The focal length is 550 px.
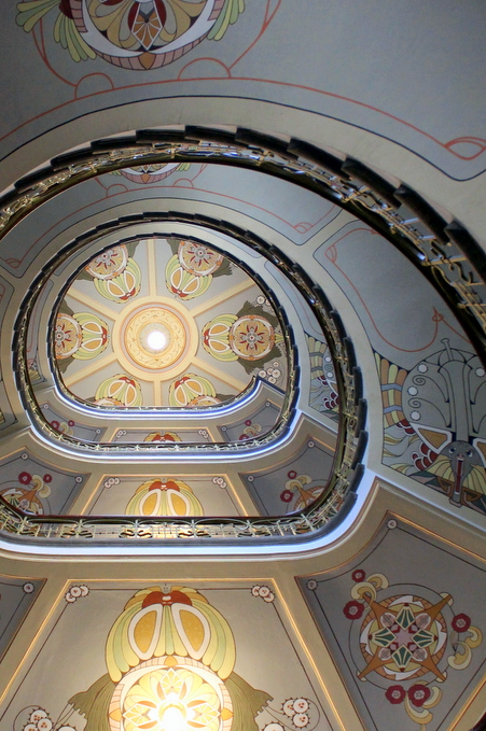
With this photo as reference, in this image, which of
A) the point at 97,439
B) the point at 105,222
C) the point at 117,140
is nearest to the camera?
the point at 117,140

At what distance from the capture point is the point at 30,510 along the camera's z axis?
9.18m

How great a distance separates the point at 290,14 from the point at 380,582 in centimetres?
565

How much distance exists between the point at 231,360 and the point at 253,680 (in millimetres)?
9063

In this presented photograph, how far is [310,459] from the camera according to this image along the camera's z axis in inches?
381

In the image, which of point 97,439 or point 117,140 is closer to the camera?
point 117,140

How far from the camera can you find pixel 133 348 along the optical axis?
48.7 ft

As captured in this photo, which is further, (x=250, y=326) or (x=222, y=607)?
(x=250, y=326)

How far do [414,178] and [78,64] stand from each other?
2.42 metres

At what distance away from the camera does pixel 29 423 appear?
30.8 feet

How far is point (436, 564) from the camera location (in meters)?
6.16

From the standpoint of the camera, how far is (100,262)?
539 inches

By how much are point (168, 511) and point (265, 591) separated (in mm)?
3789

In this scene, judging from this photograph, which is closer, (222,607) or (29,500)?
(222,607)

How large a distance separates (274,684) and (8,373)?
6196mm

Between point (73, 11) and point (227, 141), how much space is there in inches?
57.7

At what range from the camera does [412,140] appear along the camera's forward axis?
372 cm

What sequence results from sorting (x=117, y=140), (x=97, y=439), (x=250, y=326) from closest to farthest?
(x=117, y=140), (x=97, y=439), (x=250, y=326)

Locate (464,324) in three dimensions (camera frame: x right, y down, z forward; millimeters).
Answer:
(1838, -343, 4669)

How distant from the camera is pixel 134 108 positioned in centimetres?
390

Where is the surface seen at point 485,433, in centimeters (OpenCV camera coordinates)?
(257, 72, 600)

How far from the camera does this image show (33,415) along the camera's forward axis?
31.4 ft

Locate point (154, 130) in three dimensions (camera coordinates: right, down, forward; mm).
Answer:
(-710, -1878, 4298)
